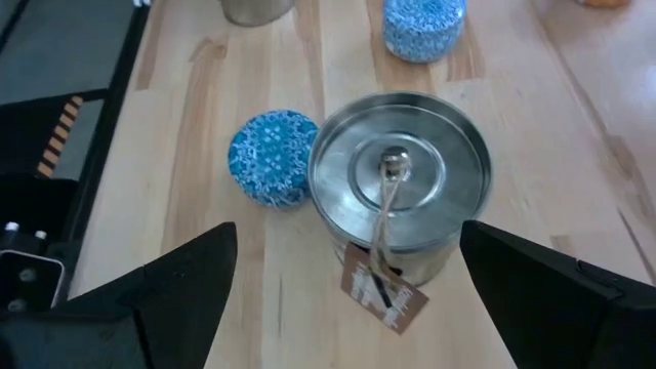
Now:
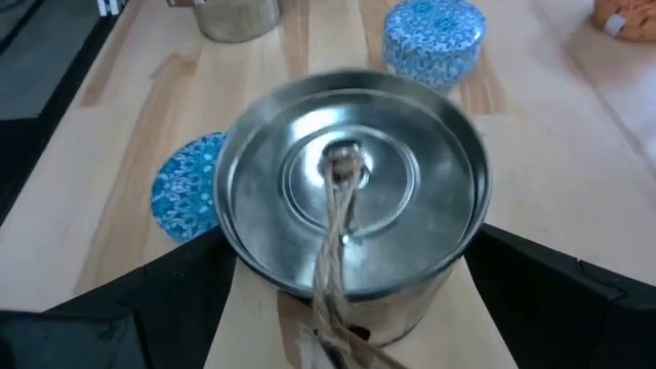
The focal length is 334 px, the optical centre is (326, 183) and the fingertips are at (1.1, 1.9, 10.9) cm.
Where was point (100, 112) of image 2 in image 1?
[153, 93]
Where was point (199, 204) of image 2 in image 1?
[264, 165]
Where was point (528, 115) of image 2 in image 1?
[502, 78]
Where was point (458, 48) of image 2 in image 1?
[442, 28]
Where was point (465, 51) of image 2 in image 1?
[449, 30]
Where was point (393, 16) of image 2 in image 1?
[390, 2]
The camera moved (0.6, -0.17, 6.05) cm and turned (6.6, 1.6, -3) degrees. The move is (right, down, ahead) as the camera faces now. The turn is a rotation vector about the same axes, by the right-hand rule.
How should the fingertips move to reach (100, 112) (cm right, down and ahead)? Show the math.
Match in image 1: (153, 93)
Lens distortion: small
With the camera's turn undone = (153, 93) rotated by (-6.6, -1.6, 3) degrees = (150, 123)
Parallax in x = 150 - 100 = 50 px
Pixels from centre = 150 - 326 = -176 px
Depth = (focal length * move right - pixels from centre * move ahead) / parallax = (334 * 0.6 - (-176) * 6.05) / 50 = (200.4 - (-1064.8)) / 50 = 1265.2 / 50 = 25.3 cm
Right of the camera ≈ -17.3 cm
Down from the camera ≈ -5.4 cm
From the fingertips = (right, down, depth) - fingertips = (-17.3, -5.4, 25.3) - (1.1, 1.9, 10.9) = (-18.4, -7.3, 14.4) cm
Between the fingers? no
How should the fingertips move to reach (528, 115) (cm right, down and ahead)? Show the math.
Match in image 1: (502, 78)
Lens distortion: small
With the camera's turn undone = (502, 78) rotated by (-6.6, -1.6, 3) degrees = (490, 129)
Parallax in x = 490 - 528 = -38 px
Pixels from centre = 490 - 326 = 164 px
Depth = (focal length * move right - pixels from centre * move ahead) / parallax = (334 * 0.6 - 164 * 6.05) / (-38) = (200.4 - 992.2) / (-38) = -791.8 / (-38) = 20.8 cm
Right of the camera = (x - centre x) * depth / focal length = (528 - 326) * 20.8 / 334 = 12.6 cm
Down from the camera = (y - centre y) * depth / focal length = (115 - 183) * 20.8 / 334 = -4.2 cm
From the fingertips = (right, down, depth) - fingertips = (12.6, -4.2, 20.8) - (1.1, 1.9, 10.9) = (11.5, -6.1, 9.9) cm
Between the fingers? no
